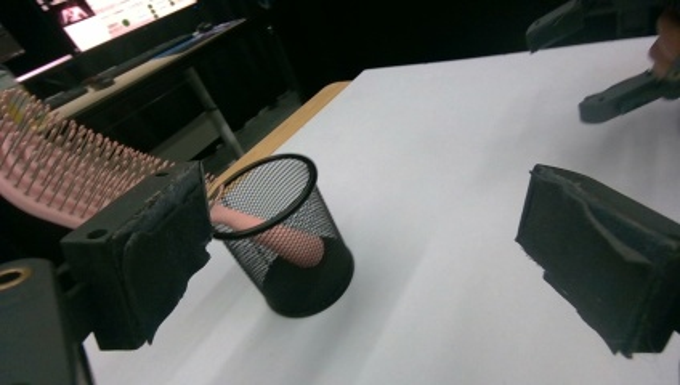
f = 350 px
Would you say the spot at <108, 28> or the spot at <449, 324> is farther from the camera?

The farther one is the spot at <108, 28>.

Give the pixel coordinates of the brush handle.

<273, 238>

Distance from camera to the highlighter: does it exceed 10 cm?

No highlighter in view, so I can't say.

